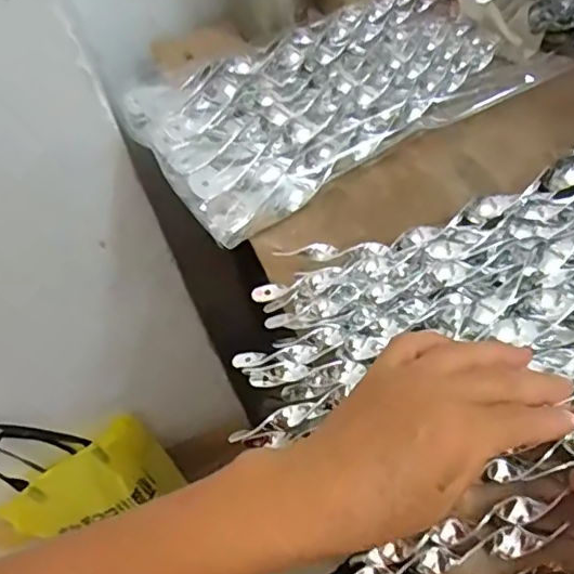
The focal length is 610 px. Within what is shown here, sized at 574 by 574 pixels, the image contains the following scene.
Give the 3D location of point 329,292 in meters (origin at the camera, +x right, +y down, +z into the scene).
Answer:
(0.027, 0.004, 0.377)

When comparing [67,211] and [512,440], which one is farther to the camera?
[67,211]

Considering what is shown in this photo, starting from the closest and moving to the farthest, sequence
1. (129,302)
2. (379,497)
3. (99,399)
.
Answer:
(379,497) → (129,302) → (99,399)

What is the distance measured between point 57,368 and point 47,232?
0.785 feet

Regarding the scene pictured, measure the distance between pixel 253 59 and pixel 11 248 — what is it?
267 mm

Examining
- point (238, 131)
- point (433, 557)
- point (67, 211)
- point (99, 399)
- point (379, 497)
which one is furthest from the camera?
point (99, 399)

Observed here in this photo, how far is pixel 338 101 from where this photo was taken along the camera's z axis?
1.588 feet

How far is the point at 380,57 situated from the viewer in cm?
51.4

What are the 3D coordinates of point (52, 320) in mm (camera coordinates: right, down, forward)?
(-250, 36, 673)

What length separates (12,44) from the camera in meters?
0.425

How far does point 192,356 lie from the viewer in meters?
0.798

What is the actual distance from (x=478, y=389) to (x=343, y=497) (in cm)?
8.0

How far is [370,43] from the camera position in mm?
542

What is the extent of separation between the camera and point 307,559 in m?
0.246

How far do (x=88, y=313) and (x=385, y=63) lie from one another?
40.7 cm

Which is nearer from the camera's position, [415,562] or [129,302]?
[415,562]

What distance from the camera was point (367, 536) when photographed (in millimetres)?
248

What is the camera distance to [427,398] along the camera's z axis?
0.881 ft

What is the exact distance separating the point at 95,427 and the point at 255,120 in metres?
0.533

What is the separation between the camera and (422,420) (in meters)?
0.260

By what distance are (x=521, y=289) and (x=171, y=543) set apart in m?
0.239

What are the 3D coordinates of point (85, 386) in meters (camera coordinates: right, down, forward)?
(-0.252, 0.125, 0.782)

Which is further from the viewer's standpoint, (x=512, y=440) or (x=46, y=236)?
(x=46, y=236)
